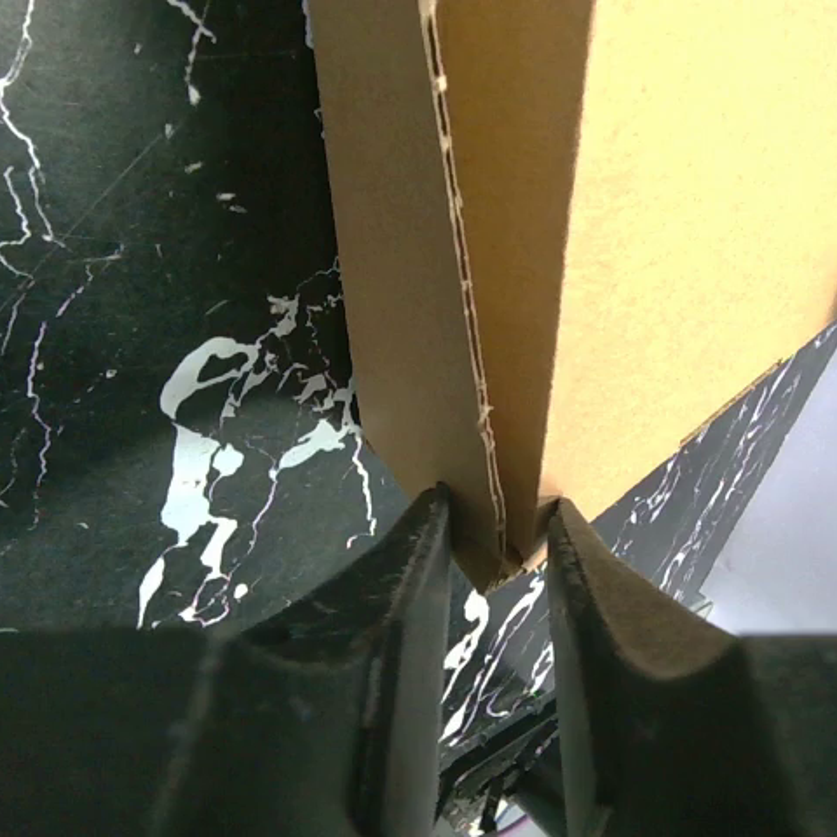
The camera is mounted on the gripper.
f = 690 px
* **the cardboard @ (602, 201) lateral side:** right
